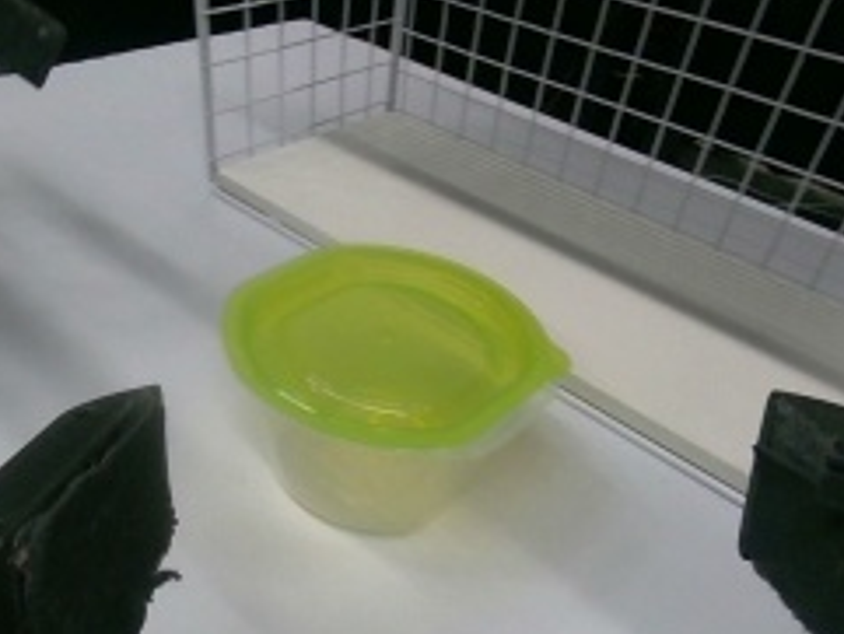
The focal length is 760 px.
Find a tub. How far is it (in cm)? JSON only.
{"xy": [393, 376], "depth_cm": 24.5}
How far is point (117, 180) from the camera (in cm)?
44.0
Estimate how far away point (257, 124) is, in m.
0.513
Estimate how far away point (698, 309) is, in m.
0.367
